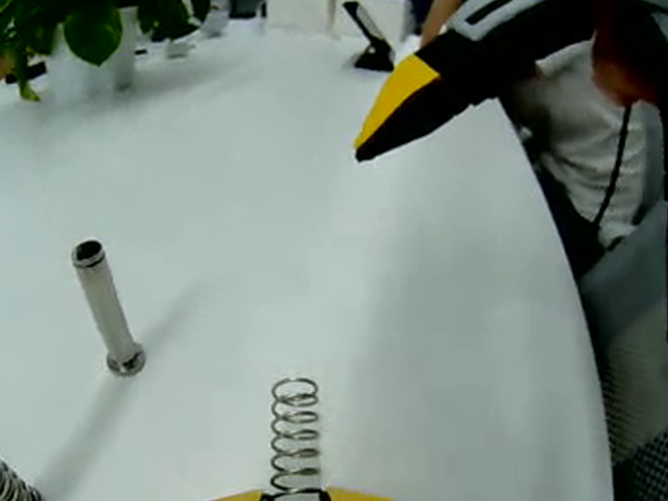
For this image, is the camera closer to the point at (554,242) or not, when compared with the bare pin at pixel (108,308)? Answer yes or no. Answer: No.
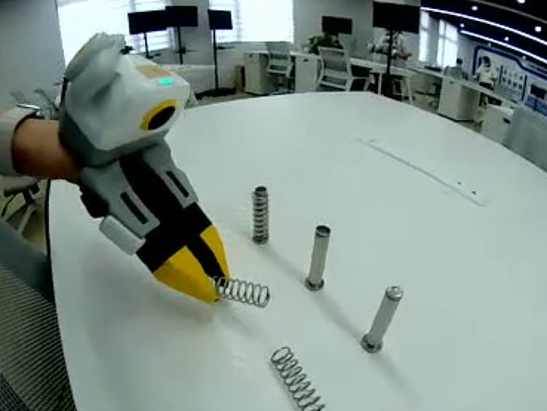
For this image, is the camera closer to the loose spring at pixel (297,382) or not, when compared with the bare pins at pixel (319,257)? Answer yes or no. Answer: Yes.
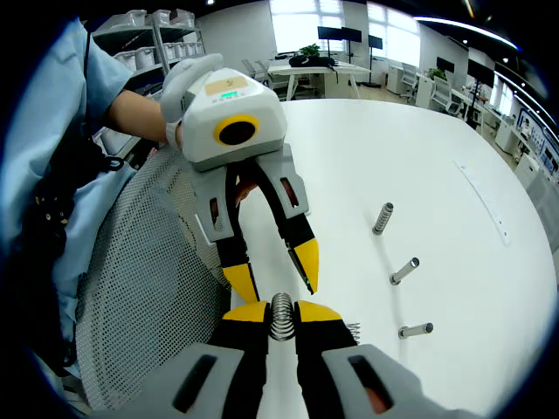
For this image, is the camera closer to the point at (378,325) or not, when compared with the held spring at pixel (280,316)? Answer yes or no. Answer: No.
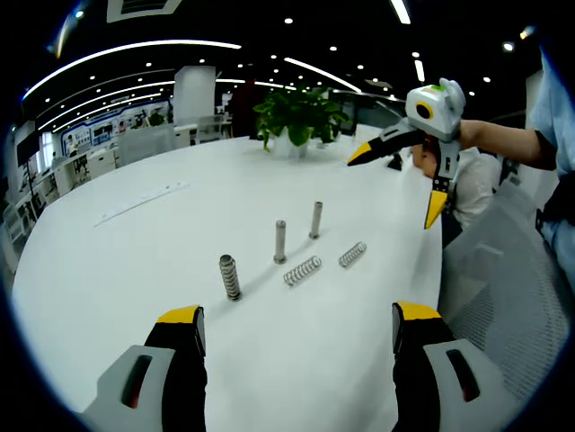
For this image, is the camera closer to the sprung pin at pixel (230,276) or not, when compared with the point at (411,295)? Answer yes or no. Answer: Yes.
